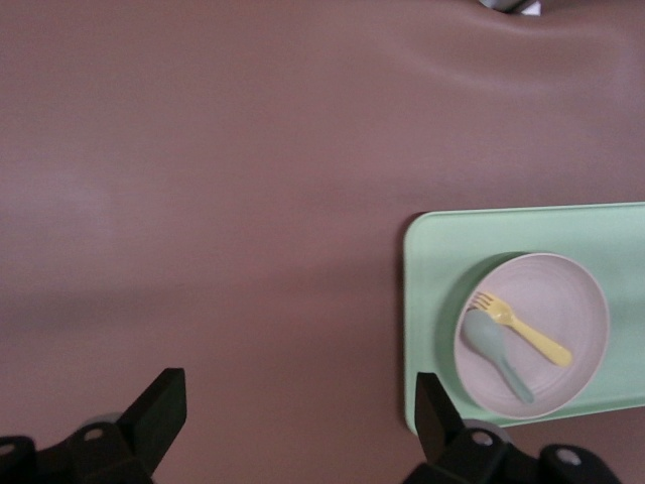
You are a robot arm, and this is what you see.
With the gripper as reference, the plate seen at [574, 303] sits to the right.
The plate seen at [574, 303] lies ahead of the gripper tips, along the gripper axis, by 29.4 cm.
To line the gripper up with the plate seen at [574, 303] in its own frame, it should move 30.5 cm right and 3.1 cm down.
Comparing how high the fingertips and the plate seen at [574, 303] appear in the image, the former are lower.
